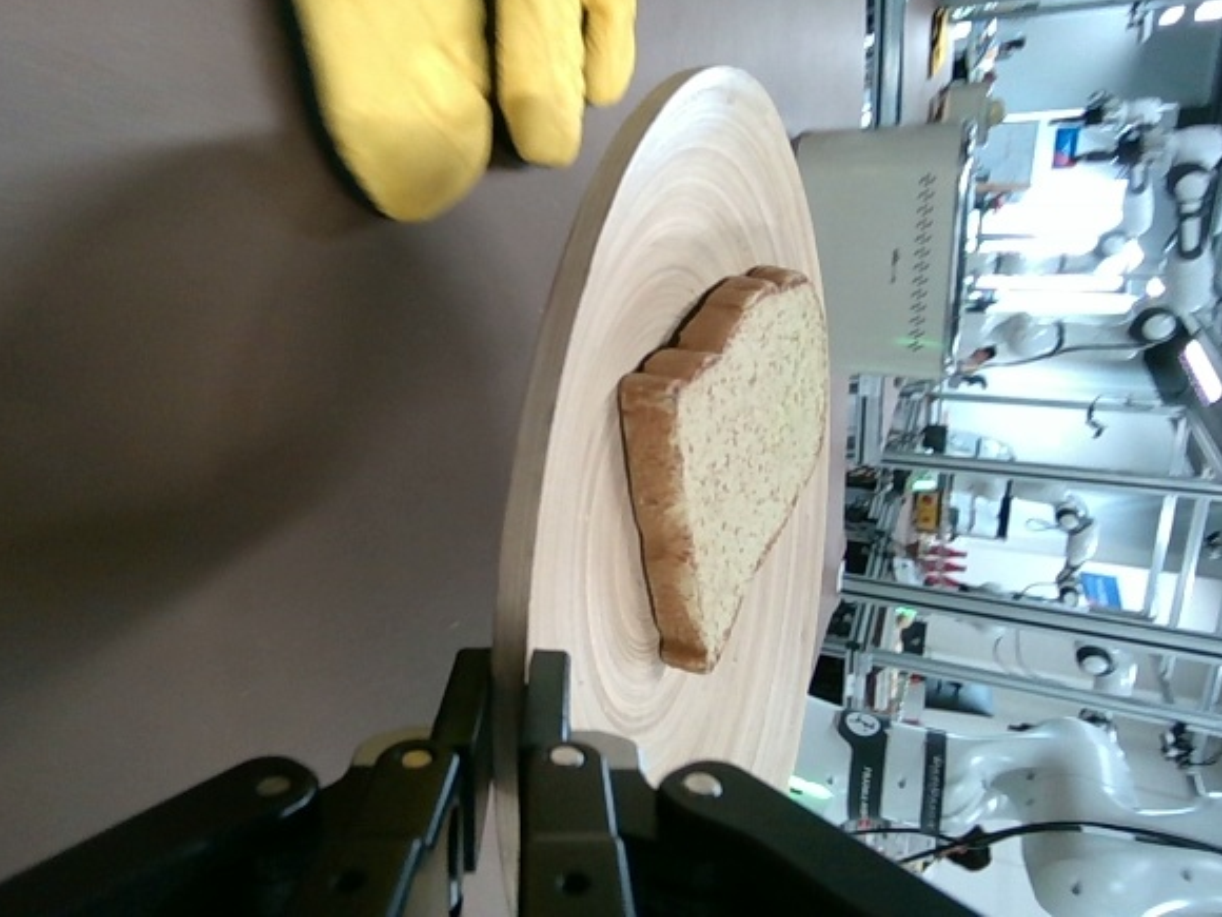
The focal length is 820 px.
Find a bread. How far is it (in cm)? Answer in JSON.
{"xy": [725, 405], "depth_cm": 27.0}
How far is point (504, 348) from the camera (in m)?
0.37
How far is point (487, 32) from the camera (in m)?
0.31
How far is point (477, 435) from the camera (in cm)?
35.6
